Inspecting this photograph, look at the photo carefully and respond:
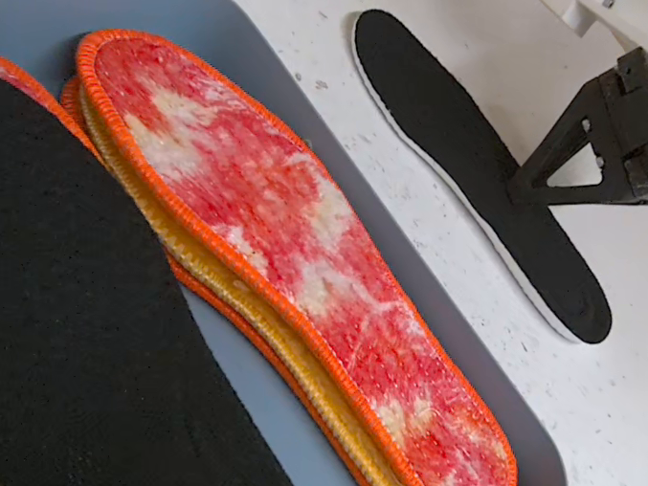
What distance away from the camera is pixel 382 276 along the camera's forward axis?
27.6cm

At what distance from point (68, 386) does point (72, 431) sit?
0.01 m

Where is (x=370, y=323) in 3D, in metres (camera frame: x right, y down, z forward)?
(0.021, 0.032, 0.261)

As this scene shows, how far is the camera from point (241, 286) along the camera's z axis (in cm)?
24.9

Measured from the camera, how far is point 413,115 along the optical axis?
0.39 m

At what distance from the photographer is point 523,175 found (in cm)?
39.4

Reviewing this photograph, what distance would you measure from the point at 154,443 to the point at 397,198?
0.20 m

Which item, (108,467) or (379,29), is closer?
(108,467)

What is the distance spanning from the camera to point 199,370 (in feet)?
0.69

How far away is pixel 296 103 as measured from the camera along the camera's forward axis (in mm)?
303

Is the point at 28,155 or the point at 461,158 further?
the point at 461,158

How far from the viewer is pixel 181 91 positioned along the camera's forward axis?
27.6 centimetres

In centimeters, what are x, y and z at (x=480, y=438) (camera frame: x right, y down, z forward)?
(6.7, 7.9, 26.0)

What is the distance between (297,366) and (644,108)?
0.23 meters

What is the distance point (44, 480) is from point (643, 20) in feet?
1.20

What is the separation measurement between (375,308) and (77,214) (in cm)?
11.5

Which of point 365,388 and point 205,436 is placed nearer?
point 205,436

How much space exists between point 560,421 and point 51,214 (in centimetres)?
25.9

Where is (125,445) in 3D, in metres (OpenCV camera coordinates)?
(-0.055, 0.055, 0.187)

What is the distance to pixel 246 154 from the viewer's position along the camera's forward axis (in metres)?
0.28

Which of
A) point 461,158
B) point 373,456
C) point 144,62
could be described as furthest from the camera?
point 461,158

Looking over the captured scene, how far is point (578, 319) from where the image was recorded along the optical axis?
1.227ft

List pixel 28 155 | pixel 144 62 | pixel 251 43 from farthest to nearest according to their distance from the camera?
pixel 251 43 > pixel 144 62 > pixel 28 155
